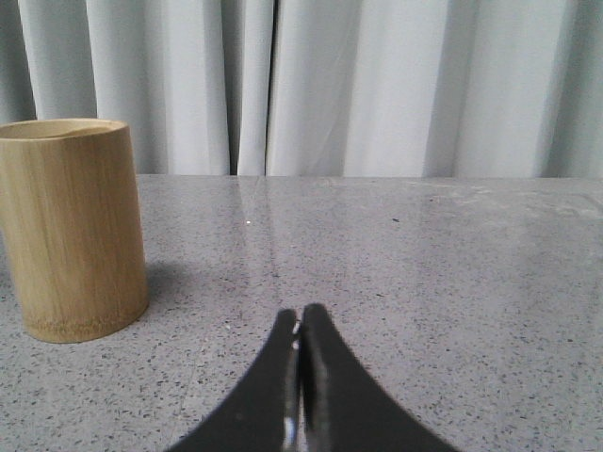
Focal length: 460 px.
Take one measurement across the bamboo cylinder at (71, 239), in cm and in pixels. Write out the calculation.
True size ≈ 14.7 cm
Edges: (59, 119), (82, 340)
Size in pixels = √((82 - 59)² + (340 - 119)²) = 222 px
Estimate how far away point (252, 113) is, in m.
0.657
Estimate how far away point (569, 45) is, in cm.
63.1
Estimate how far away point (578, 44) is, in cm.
65.0
